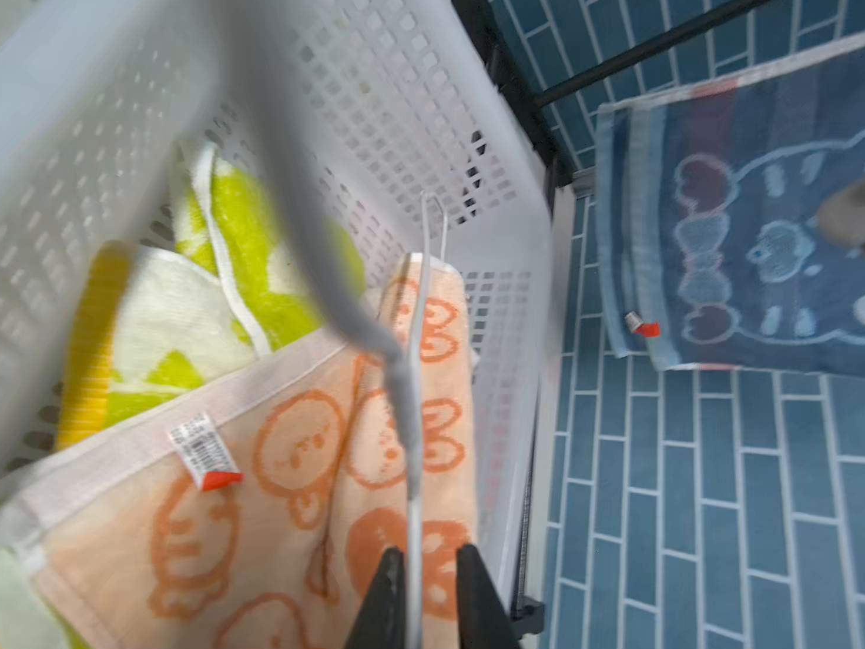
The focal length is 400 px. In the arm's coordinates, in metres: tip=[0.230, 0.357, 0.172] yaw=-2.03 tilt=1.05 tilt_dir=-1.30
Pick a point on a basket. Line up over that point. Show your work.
Basket: at (29, 177)
Going straight down, the gripper lands at: (208, 492)
Gap right in the image ~ -0.071 m
Gap up in the image ~ 0.080 m
Image right, in the arm's axes = (cos(yaw), sin(yaw)) = (cos(-2.03), sin(-2.03)) = (-0.443, -0.896)
Image up, in the arm's axes = (-sin(yaw), cos(yaw)) = (0.896, -0.443)
Move = gap right * image right + gap up * image up = -0.071 * (-0.443, -0.896) + 0.080 * (0.896, -0.443) = (0.103, 0.028) m
Goal = tip + move = (0.230, 0.357) + (0.103, 0.028) = (0.333, 0.385) m
Length of the move = sqrt(0.103**2 + 0.028**2) = 0.107 m
Already lined up (within 0.02 m)? 0.107 >= 0.02, so no
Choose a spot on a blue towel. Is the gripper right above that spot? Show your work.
Blue towel: at (723, 160)
Going straight down, the gripper lands at: (208, 492)
Gap right in the image ~ 0.290 m
Gap up in the image ~ 0.212 m
Image right, in the arm's axes = (cos(yaw), sin(yaw)) = (cos(-2.03), sin(-2.03)) = (-0.443, -0.896)
Image up, in the arm's axes = (-sin(yaw), cos(yaw)) = (0.896, -0.443)
Move = gap right * image right + gap up * image up = 0.290 * (-0.443, -0.896) + 0.212 * (0.896, -0.443) = (0.061, -0.354) m
Goal = tip + move = (0.230, 0.357) + (0.061, -0.354) = (0.291, 0.003) m
Length of the move = sqrt(0.061**2 + (-0.354)**2) = 0.359 m
Lined up (within 0.02 m)? 0.359 >= 0.02, so no
